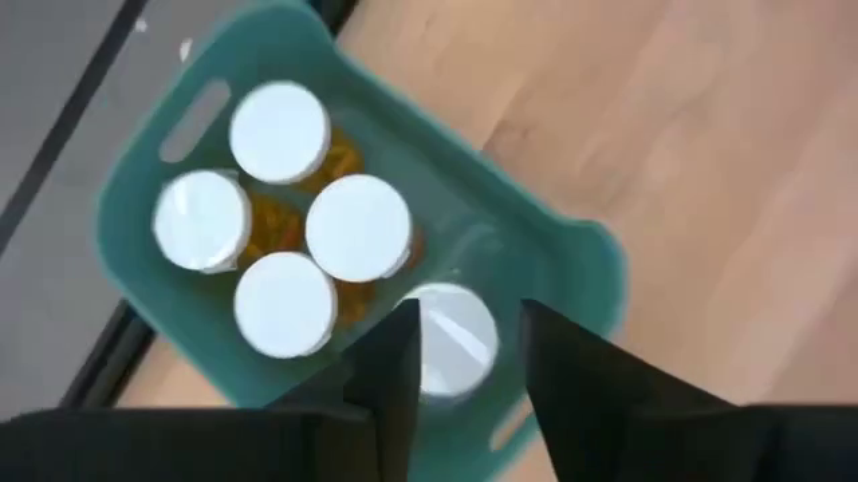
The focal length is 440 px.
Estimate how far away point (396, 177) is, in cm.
24.8
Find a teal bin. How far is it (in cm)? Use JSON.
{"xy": [511, 249], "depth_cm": 23.6}
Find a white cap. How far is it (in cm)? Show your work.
Pixel: (282, 122)
Endpoints: (229, 132), (330, 132)
Apparent size = 330 − 229 = 101 px
Actual size ≈ 4.6 cm
Distance = focal length × actual size ÷ apparent size = 440 × 4.6 ÷ 101 = 20.0 cm
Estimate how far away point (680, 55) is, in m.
0.229
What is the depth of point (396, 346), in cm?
7.9
